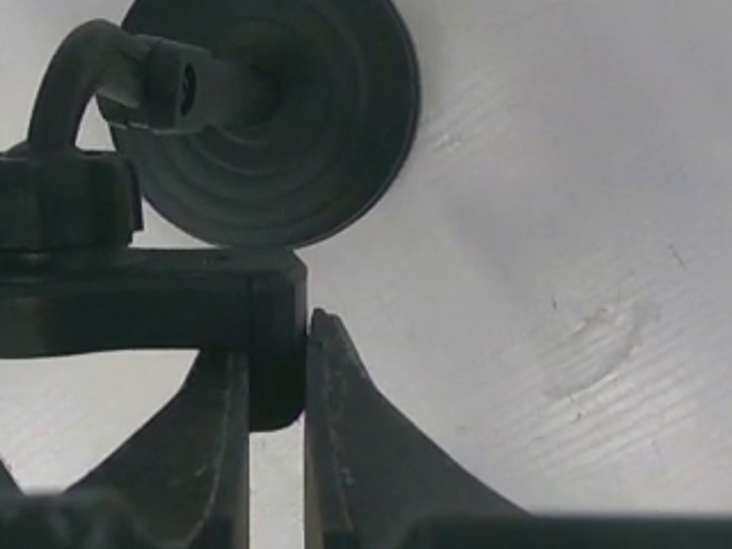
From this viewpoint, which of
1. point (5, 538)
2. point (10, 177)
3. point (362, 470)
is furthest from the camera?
point (10, 177)

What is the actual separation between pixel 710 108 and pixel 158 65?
0.652 ft

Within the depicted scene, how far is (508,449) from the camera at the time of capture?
1.082 feet

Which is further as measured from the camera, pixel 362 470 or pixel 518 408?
pixel 518 408

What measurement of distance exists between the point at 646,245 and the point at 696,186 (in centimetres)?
2.6

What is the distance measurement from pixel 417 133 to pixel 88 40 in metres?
0.187

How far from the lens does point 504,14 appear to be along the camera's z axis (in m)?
0.310

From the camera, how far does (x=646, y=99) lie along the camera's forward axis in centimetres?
30.7

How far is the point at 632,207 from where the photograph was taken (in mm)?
312

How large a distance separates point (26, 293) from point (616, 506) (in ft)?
0.857

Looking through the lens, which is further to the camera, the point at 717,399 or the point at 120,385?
the point at 120,385

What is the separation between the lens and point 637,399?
320mm

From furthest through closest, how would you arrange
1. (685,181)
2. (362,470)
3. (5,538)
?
(685,181) > (362,470) > (5,538)

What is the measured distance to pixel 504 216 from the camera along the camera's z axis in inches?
12.58

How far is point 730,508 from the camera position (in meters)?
0.320

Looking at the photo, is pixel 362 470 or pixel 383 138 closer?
pixel 362 470

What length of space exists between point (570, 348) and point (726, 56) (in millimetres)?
111

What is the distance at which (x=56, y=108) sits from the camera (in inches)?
5.34

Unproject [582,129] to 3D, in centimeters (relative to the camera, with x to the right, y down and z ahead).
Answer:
(7.4, -5.0, 31.1)

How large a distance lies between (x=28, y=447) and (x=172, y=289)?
0.907ft

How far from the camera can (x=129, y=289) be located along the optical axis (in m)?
0.119

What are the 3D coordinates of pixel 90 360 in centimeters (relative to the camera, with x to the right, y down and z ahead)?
(-11.1, 3.4, 35.3)

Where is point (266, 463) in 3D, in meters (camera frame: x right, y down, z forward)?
(-0.039, 0.072, 0.345)
